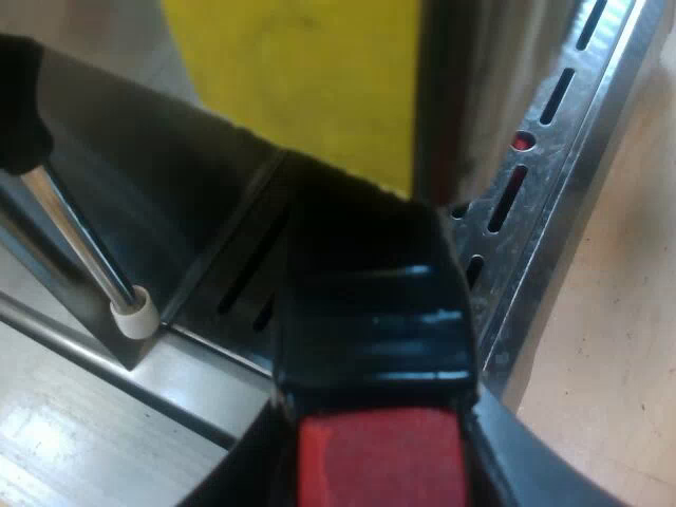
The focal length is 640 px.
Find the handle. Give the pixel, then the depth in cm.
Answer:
(17,111), 13.2 cm

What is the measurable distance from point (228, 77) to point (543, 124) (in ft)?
0.810

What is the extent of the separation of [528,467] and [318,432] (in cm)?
2.7

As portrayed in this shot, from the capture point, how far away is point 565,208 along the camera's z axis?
0.872ft

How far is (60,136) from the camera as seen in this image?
15.6 cm

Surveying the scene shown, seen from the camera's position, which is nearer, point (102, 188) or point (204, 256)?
point (102, 188)

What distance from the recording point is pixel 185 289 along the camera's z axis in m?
0.248

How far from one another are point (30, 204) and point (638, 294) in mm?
261

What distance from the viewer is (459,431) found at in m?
0.091

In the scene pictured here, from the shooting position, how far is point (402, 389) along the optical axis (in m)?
0.083

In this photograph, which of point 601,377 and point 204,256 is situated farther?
point 601,377

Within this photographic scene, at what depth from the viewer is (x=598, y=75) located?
0.294 meters

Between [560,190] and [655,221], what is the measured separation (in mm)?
86

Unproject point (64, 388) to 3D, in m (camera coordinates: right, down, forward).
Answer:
(-0.103, 0.043, 0.237)

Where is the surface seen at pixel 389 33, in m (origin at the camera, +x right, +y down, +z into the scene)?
(0.003, -0.017, 0.047)

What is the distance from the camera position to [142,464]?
223 mm

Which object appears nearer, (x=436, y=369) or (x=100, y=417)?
(x=436, y=369)

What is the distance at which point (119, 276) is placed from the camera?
194 millimetres
